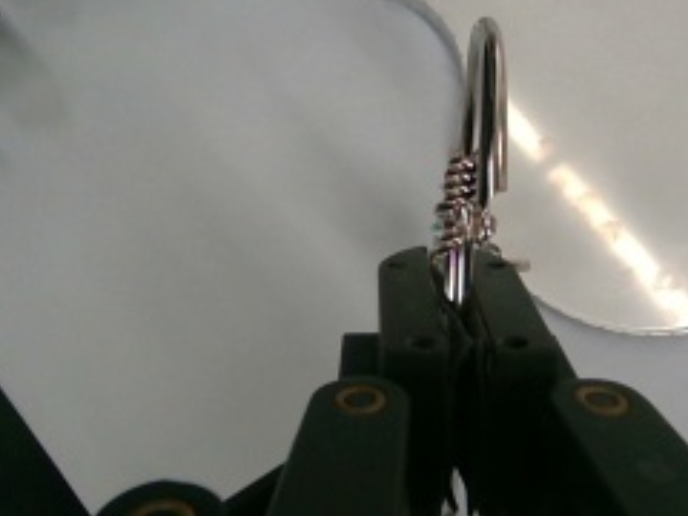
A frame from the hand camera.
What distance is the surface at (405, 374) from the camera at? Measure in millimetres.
Maybe 80 millimetres.

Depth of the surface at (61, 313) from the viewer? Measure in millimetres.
Its depth is about 331 millimetres.

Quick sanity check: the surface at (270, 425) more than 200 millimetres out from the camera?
Yes.

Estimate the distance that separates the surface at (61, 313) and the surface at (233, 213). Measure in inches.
It comes to 4.1 inches.

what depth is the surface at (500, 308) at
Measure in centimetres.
The camera is 9.0 centimetres from the surface at (500, 308).

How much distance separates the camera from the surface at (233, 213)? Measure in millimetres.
314 millimetres, roughly.

